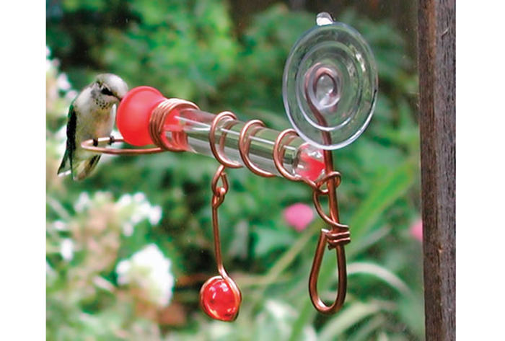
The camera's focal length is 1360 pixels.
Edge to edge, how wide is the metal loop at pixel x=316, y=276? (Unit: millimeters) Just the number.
18
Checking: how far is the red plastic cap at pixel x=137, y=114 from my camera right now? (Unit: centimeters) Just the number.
75.0
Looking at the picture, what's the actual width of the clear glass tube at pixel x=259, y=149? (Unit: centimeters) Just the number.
1.9
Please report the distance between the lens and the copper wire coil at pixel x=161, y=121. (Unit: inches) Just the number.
29.0
